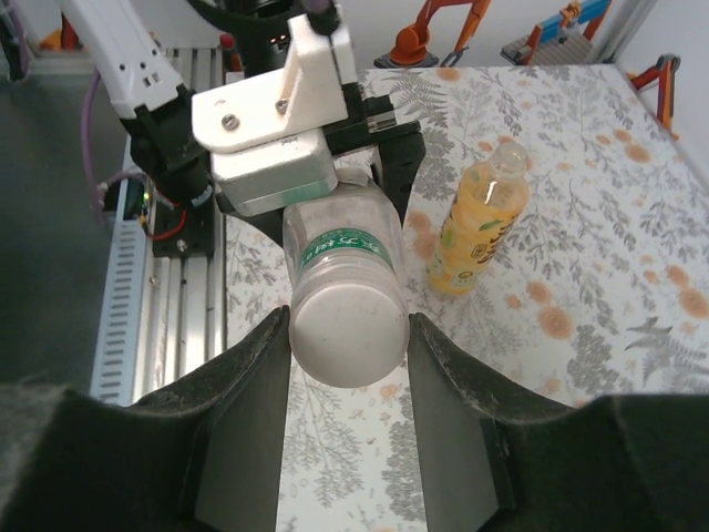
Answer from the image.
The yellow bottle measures 5.8 cm across.
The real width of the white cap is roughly 3.7 cm.
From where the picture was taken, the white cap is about 13.6 cm away.
